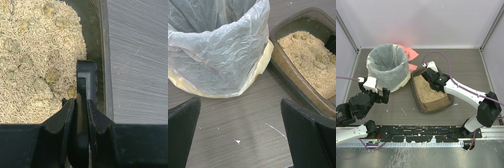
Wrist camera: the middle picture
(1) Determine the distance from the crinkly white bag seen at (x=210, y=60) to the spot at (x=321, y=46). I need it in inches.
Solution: 17.5 inches
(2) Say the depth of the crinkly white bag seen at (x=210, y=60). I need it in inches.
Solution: 8.5 inches
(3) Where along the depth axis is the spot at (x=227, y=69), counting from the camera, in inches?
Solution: 9.6 inches
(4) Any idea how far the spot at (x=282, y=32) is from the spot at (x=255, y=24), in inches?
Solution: 12.8 inches
